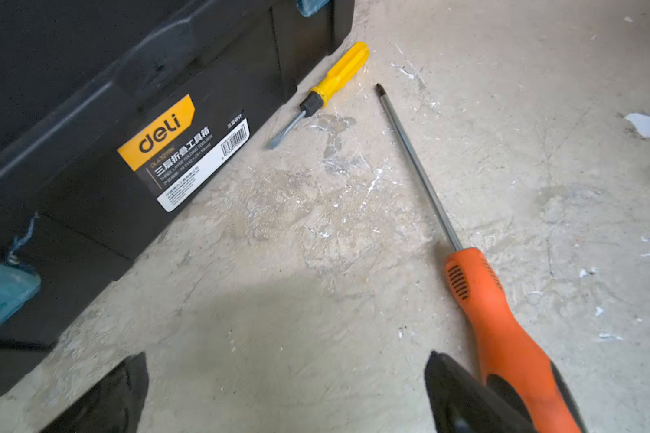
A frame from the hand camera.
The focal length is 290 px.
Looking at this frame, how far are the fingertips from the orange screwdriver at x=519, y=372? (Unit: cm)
11.3
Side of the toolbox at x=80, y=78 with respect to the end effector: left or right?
left
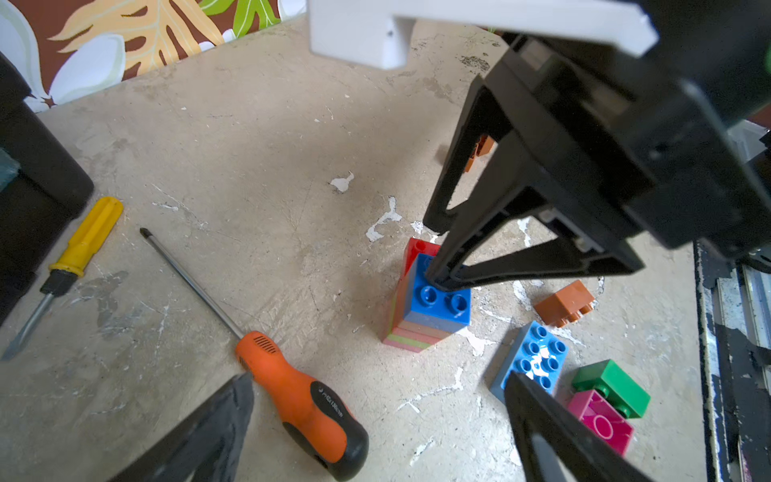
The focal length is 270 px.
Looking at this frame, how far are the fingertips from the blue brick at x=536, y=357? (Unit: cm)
17.0
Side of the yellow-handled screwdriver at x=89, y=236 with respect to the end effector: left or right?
left
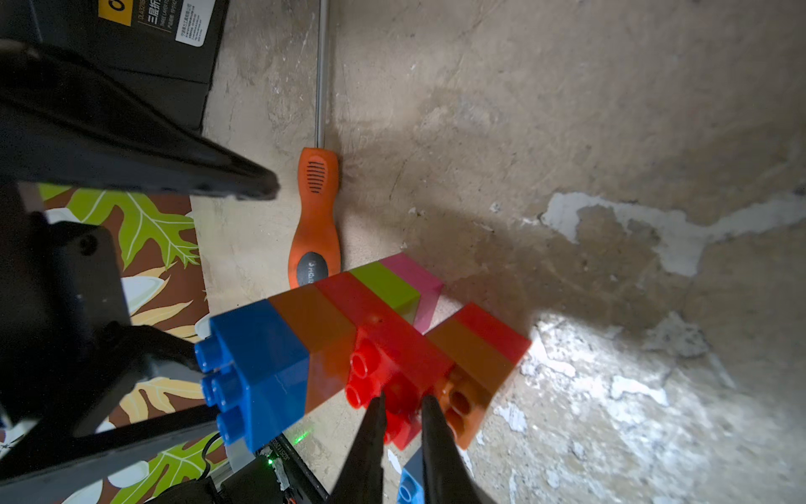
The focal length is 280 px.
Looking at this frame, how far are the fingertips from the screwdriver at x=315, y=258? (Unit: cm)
11.1
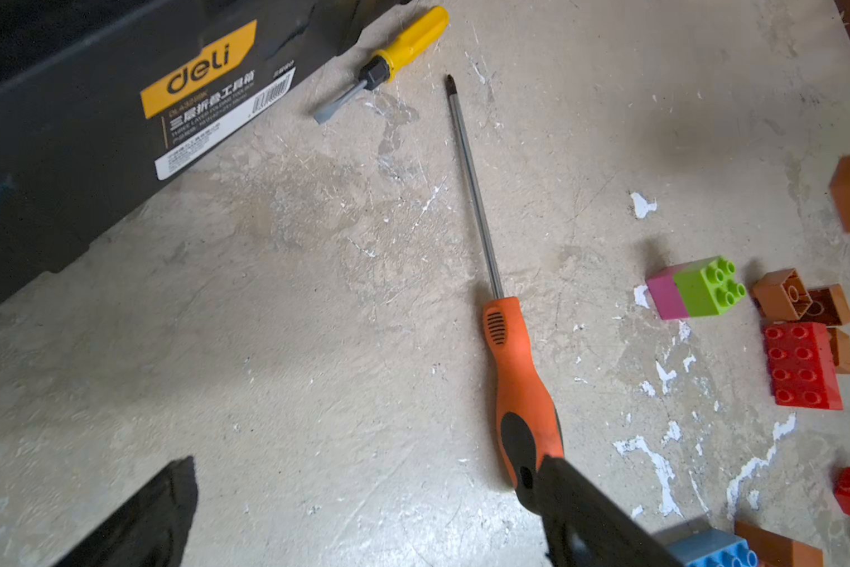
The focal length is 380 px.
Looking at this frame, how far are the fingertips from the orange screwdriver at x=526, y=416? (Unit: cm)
13.5
